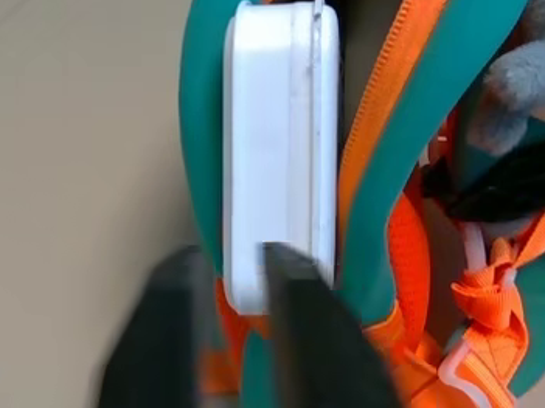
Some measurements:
Query: What is the distance between the camera and point [107, 300] in metres? Format: JSON
Result: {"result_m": 0.337}
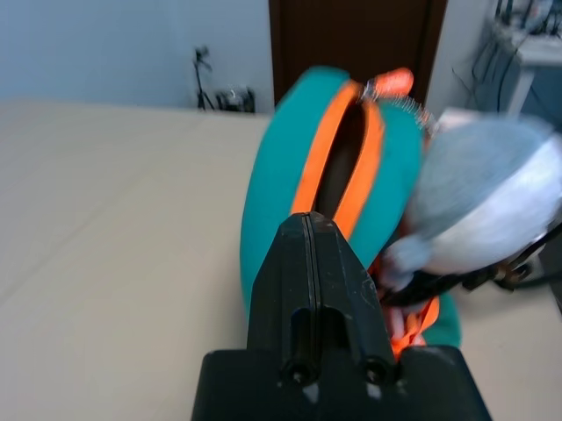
Query: What is the distance between the camera and point [205, 54] in metres? Format: JSON
Result: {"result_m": 2.244}
